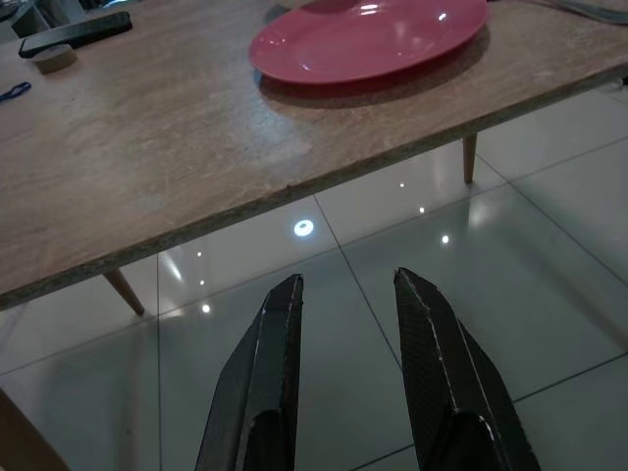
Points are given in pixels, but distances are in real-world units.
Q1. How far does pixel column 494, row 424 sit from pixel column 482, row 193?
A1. 116.3 cm

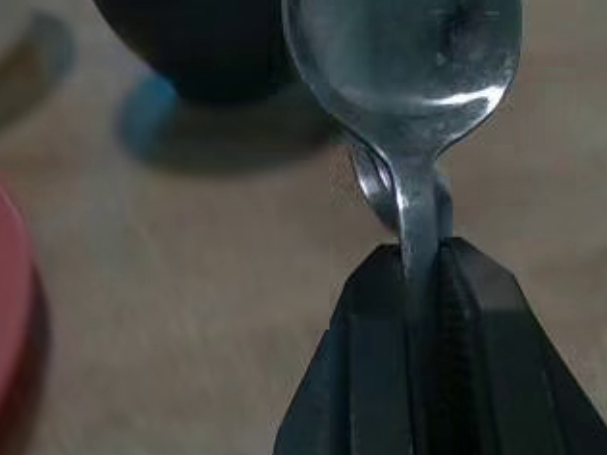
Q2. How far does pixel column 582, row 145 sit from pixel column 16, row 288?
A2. 18.1 cm

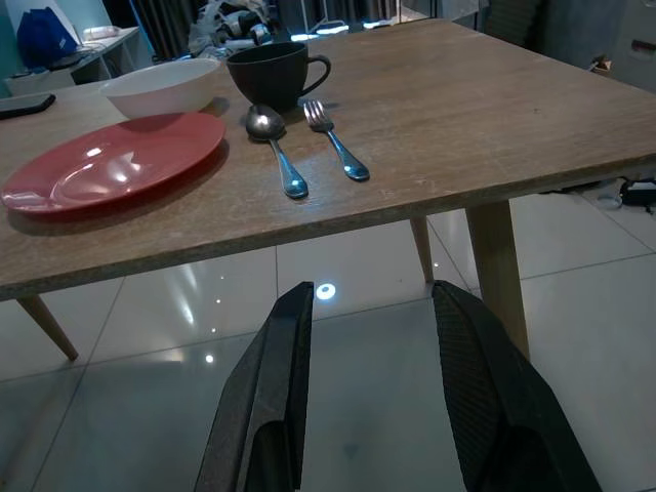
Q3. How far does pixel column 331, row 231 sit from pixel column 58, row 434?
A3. 100.7 cm

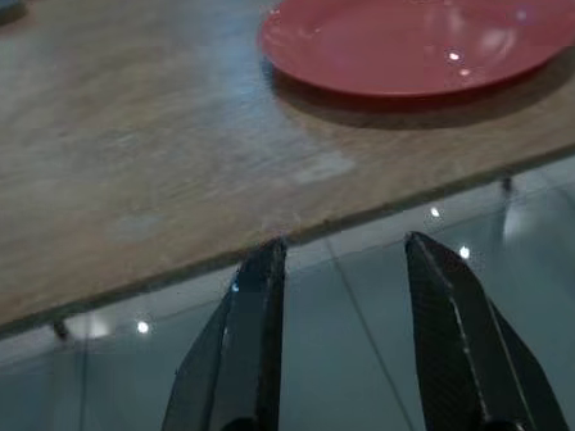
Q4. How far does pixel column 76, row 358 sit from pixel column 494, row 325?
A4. 107.8 cm

